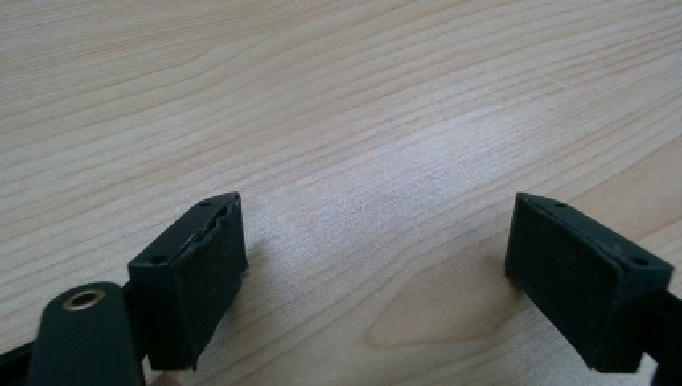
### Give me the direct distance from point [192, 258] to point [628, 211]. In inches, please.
The distance is about 5.1 in.

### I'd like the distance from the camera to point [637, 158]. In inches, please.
Maybe 4.8 in.

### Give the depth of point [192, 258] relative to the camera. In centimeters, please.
Close to 6.7 cm.

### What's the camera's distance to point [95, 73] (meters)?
That's 0.143 m.

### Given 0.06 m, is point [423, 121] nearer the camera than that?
nope

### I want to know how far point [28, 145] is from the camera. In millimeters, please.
About 125 mm from the camera.

